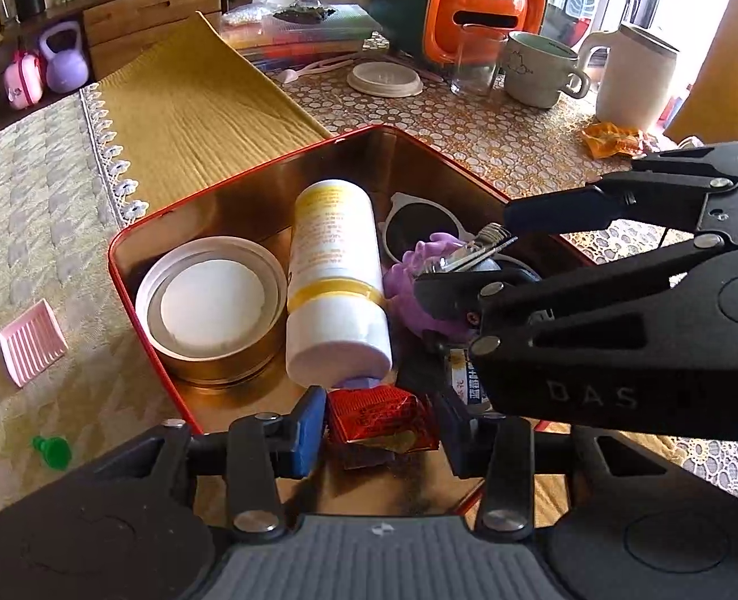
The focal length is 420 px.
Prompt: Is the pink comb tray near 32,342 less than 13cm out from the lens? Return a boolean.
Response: False

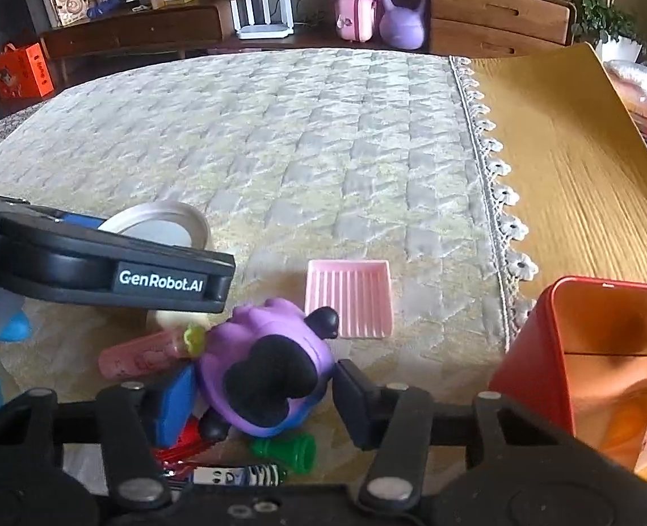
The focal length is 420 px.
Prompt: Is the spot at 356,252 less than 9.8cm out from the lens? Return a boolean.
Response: False

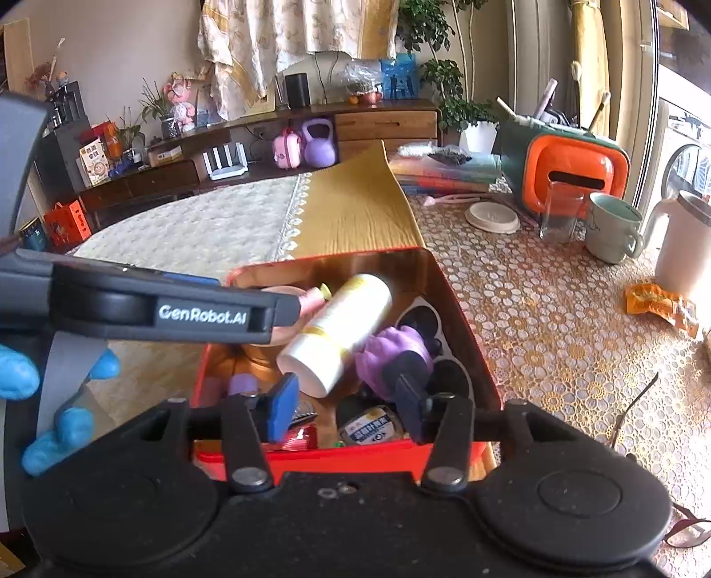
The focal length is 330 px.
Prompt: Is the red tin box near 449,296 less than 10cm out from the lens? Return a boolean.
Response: False

